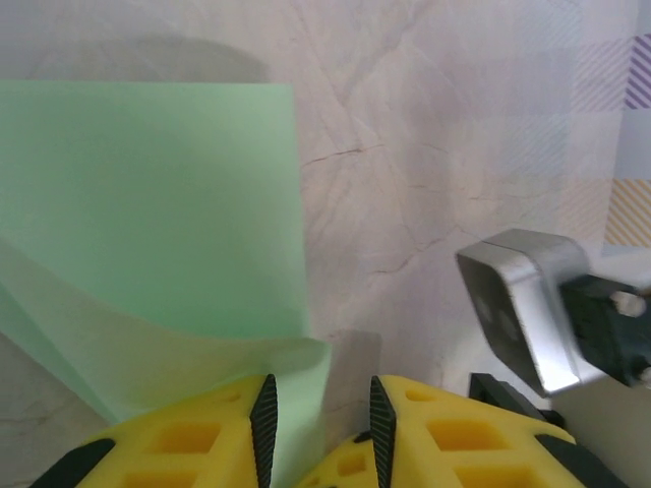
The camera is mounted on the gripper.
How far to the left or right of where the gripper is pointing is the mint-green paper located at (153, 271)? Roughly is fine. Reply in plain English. For the fingers to line up with the mint-green paper, the hand should shift 4cm left.
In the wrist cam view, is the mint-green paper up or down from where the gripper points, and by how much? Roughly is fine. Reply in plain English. To line the gripper up with the mint-green paper in its own frame, it must move 3cm up.
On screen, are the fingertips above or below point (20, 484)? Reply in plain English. In the picture, the fingertips are above point (20, 484).
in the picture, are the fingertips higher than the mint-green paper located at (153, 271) No.
